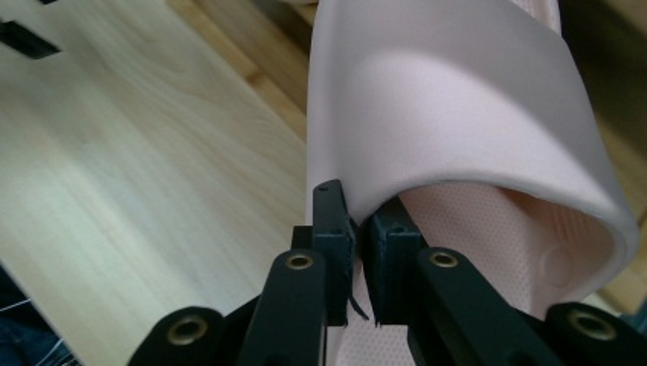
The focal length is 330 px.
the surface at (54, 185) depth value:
335 millimeters
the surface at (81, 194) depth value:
335 millimeters
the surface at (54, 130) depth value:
347 millimeters
